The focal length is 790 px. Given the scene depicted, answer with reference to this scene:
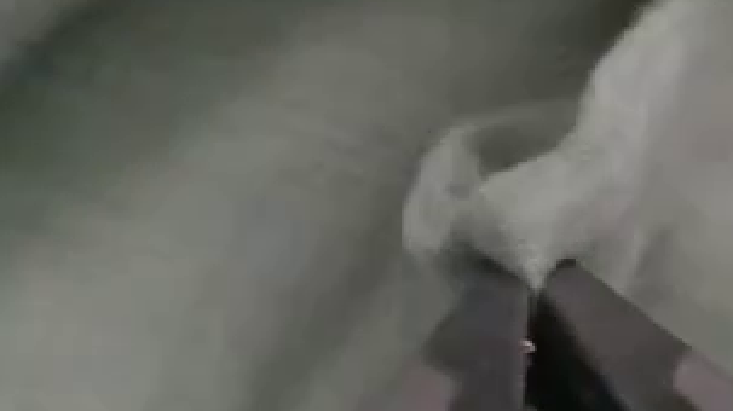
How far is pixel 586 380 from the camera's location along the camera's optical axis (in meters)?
0.073

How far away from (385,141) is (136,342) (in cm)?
5.6

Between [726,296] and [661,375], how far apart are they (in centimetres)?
7.1

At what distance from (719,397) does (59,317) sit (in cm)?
11.4

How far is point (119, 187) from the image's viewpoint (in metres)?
0.142

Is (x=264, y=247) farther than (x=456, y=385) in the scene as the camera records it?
Yes

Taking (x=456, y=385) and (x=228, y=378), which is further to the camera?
(x=228, y=378)

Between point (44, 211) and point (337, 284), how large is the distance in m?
0.053

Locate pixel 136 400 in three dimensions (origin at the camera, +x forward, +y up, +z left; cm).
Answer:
(14.1, -3.4, 3.9)

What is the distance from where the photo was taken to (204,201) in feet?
0.466

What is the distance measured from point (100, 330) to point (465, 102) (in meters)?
0.075

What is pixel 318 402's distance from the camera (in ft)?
0.473

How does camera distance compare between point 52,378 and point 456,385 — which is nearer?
point 456,385

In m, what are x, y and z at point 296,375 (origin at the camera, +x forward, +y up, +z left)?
(0.144, -0.031, 0.012)

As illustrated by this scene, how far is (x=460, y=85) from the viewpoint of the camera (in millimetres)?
138

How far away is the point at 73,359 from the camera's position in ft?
0.465

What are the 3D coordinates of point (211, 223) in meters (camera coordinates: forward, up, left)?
(0.142, -0.003, 0.027)

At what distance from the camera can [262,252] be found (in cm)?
14.2

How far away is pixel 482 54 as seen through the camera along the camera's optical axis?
13.6 centimetres

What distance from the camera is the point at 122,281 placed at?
0.467 ft
